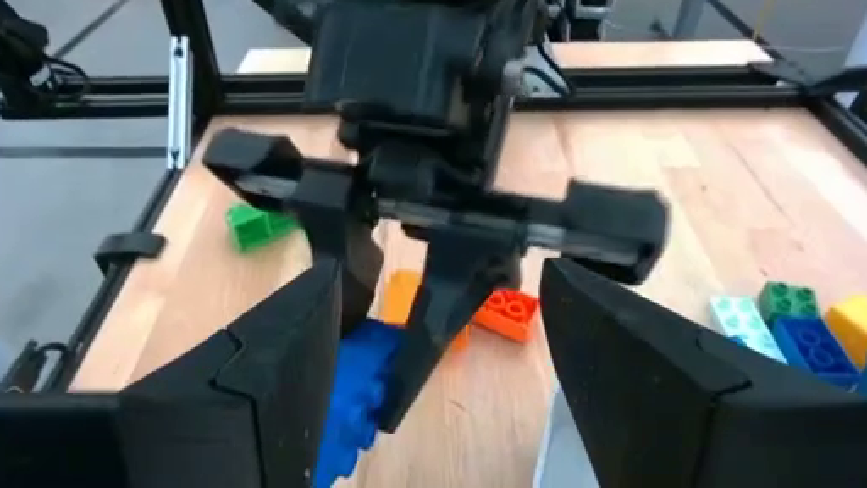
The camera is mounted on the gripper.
- Which half of the photo would a careless crop have to discard to lose the yellow brick at x=855, y=319, right or left?
[A] left
[B] right
- B
- During a left-to-right gripper sweep in the camera's view, is the yellow brick at x=855, y=319 reached after or before the gripper's present spot?
[A] before
[B] after
- B
